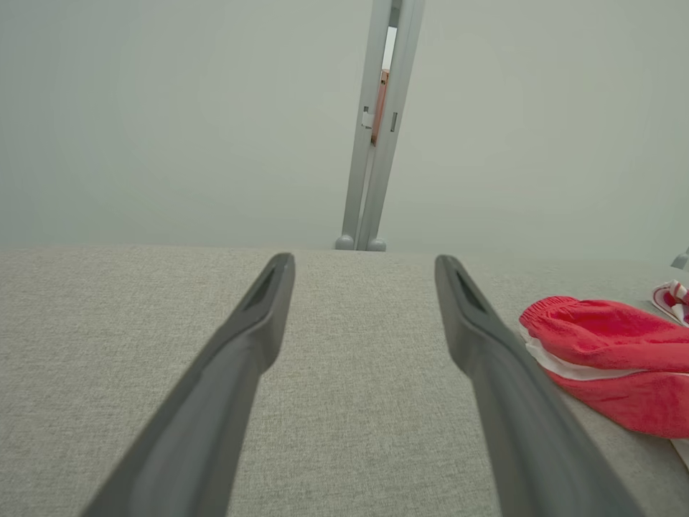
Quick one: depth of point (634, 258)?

927 millimetres

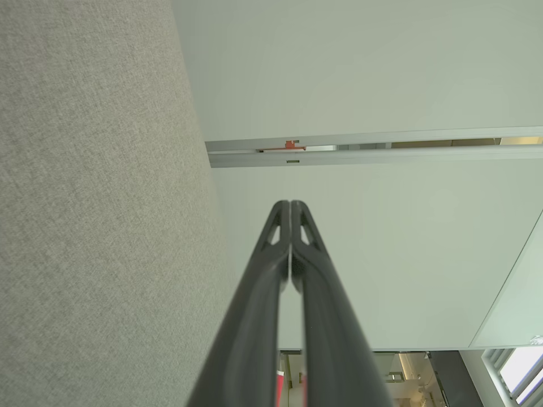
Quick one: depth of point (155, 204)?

260 millimetres

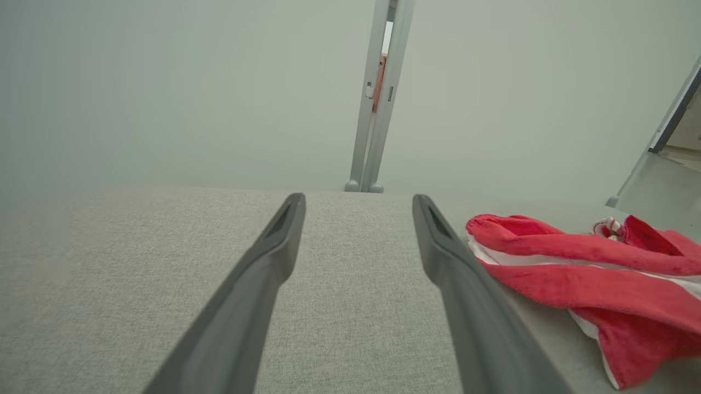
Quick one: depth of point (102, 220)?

296 millimetres

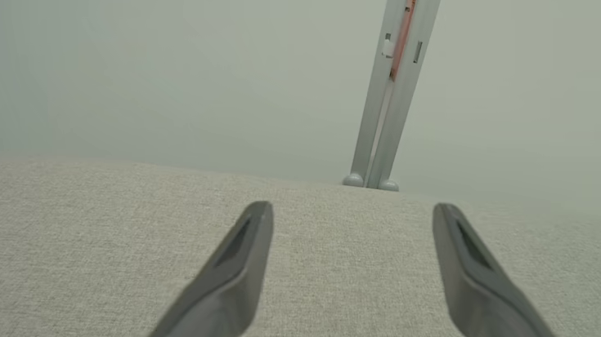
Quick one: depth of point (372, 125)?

737 millimetres

